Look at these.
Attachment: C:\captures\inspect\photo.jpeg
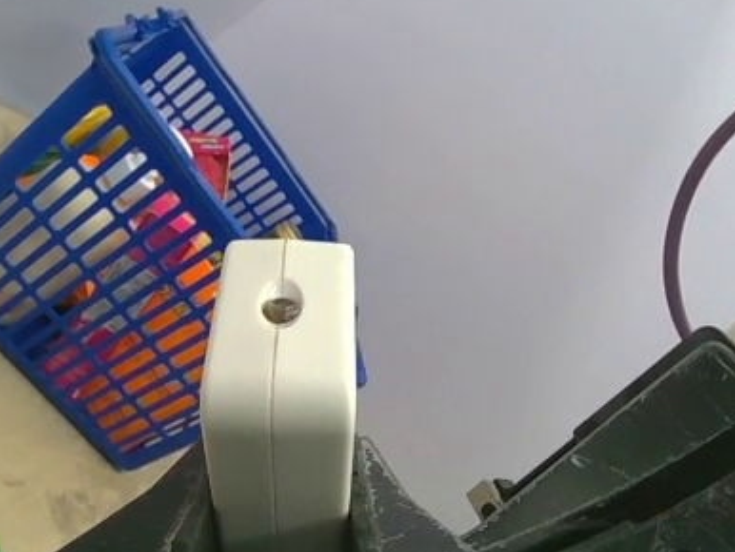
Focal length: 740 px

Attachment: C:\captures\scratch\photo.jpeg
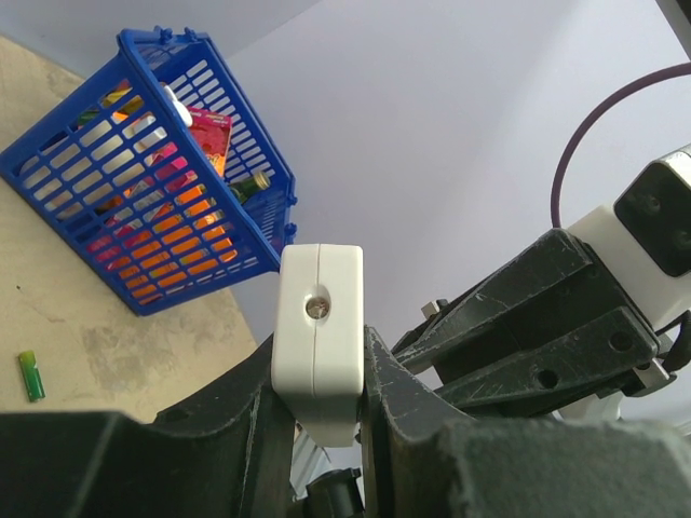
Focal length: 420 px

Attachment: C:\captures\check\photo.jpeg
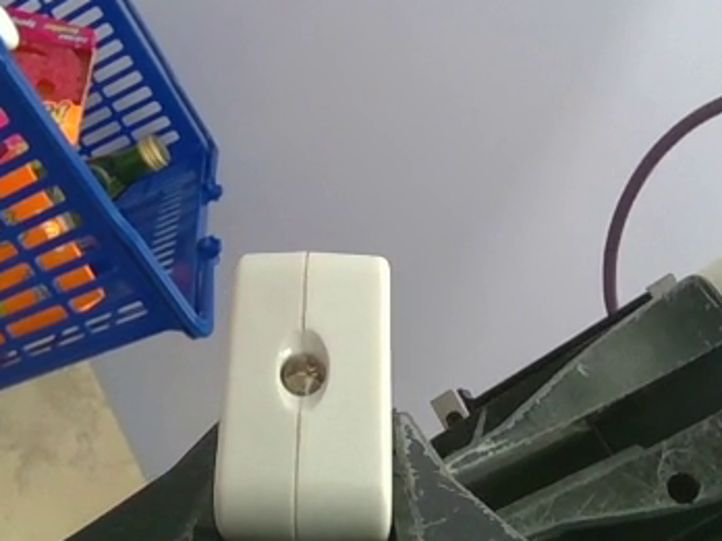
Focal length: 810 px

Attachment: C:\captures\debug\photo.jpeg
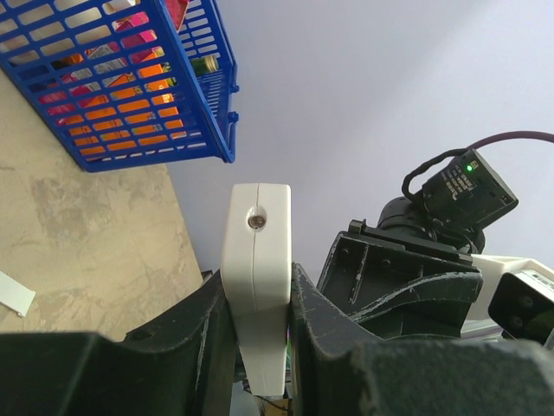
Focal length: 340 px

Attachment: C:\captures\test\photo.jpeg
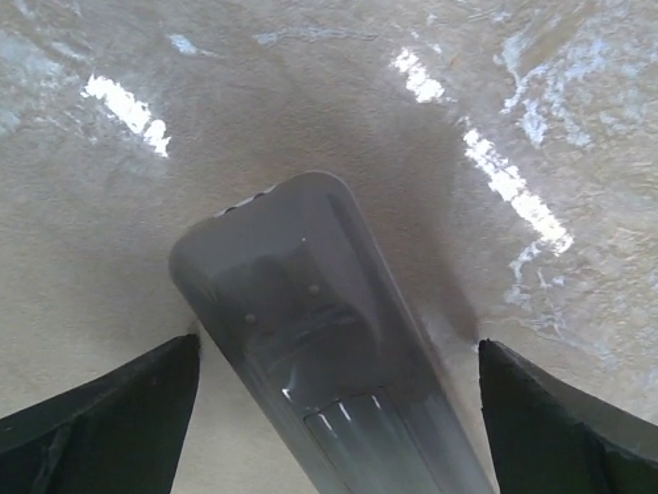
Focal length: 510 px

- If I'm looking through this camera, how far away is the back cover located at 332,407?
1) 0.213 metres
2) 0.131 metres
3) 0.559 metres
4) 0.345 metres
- 2) 0.131 metres
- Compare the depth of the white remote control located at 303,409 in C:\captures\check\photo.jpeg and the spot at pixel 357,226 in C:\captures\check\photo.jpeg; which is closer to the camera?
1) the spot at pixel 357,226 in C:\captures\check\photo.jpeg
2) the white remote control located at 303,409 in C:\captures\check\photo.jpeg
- 2) the white remote control located at 303,409 in C:\captures\check\photo.jpeg
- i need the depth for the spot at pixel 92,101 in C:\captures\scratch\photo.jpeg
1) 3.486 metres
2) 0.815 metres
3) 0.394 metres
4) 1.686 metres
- 3) 0.394 metres
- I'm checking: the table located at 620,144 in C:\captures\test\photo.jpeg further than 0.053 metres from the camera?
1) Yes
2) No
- 1) Yes
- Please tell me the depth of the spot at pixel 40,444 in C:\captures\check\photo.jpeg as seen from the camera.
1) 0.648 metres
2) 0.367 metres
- 1) 0.648 metres
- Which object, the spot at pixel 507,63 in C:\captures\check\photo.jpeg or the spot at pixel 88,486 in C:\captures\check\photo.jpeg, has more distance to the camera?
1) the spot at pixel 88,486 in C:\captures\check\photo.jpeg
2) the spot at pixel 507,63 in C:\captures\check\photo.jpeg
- 2) the spot at pixel 507,63 in C:\captures\check\photo.jpeg
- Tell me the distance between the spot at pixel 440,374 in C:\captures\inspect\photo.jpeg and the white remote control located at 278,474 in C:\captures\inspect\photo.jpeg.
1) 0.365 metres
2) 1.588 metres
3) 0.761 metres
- 3) 0.761 metres
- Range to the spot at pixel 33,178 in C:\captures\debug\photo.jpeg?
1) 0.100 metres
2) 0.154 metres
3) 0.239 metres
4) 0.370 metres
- 4) 0.370 metres
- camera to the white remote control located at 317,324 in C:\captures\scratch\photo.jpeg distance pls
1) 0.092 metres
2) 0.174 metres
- 1) 0.092 metres
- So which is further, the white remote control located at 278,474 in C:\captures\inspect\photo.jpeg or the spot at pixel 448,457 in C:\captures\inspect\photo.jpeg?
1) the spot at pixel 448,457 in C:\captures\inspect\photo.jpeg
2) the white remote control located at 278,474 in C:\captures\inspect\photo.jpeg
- 1) the spot at pixel 448,457 in C:\captures\inspect\photo.jpeg
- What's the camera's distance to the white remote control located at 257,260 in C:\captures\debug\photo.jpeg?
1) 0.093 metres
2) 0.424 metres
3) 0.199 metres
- 1) 0.093 metres
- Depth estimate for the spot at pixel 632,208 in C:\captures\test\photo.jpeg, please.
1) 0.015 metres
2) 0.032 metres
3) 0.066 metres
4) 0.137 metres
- 4) 0.137 metres
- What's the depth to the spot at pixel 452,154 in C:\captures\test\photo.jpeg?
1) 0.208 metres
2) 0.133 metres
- 2) 0.133 metres
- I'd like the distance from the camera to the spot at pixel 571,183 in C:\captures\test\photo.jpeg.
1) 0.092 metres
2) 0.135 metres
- 2) 0.135 metres
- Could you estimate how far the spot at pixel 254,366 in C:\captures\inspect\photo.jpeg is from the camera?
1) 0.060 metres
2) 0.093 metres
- 2) 0.093 metres
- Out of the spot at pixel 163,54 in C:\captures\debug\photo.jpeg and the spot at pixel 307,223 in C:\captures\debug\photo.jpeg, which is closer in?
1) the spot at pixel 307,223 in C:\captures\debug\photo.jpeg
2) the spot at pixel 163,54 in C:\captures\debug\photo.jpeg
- 2) the spot at pixel 163,54 in C:\captures\debug\photo.jpeg
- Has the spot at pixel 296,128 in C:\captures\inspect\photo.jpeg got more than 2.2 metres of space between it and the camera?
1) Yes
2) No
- 2) No
